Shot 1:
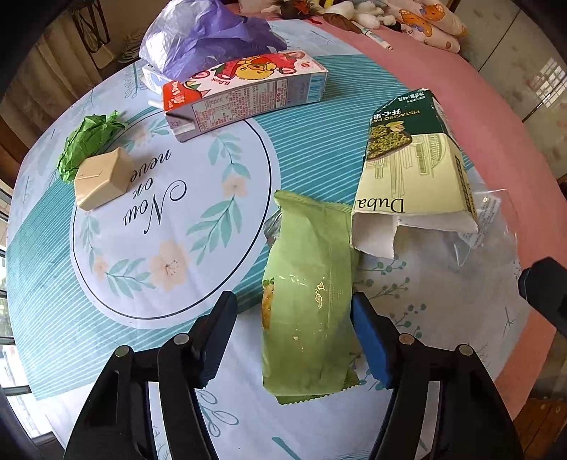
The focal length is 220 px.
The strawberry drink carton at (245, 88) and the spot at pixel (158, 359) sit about 17.5 centimetres from each other.
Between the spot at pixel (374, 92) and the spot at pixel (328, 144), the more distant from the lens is the spot at pixel (374, 92).
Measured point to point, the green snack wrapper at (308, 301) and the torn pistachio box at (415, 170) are 8.0 centimetres apart.
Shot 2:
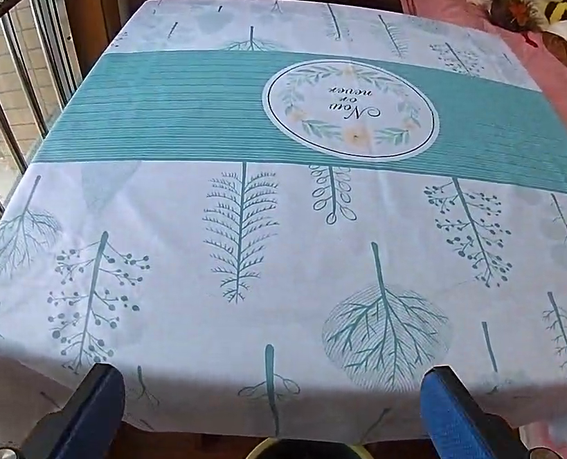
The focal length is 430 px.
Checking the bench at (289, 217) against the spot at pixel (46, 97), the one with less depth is the bench at (289, 217).
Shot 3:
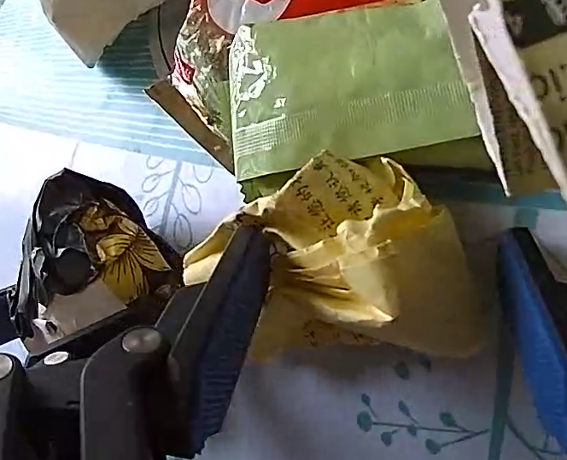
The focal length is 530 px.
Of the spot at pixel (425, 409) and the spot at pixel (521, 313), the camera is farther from the spot at pixel (425, 409).
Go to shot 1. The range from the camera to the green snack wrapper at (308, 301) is 10.5 centimetres.
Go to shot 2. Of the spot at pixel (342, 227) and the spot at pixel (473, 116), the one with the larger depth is the spot at pixel (473, 116).
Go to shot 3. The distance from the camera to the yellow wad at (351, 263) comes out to 10.7 centimetres.
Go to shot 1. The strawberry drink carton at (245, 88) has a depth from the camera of 13.1 centimetres.
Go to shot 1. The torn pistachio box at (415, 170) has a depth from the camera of 8.3 centimetres.
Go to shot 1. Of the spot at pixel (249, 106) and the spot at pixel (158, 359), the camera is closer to the spot at pixel (158, 359).
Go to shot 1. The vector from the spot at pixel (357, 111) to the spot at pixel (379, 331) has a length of 19.8 centimetres.
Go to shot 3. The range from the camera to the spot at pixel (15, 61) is 33.3 centimetres.
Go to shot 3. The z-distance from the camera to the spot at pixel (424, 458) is 12.9 centimetres.
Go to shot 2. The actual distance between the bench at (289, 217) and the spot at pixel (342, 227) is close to 4.6 centimetres.
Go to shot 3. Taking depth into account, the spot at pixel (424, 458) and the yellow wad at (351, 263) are 6.4 centimetres apart.
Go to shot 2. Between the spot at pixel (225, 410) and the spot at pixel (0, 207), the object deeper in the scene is the spot at pixel (0, 207).
